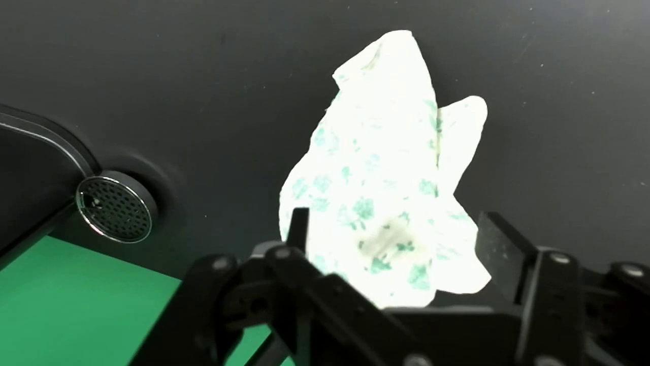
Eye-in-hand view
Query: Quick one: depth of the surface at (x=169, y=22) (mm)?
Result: 331
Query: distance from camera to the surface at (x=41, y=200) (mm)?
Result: 383
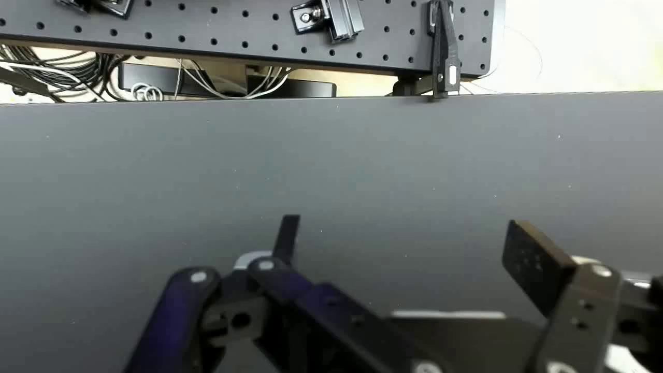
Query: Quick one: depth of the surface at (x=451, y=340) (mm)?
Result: 88
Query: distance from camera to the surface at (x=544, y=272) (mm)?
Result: 131
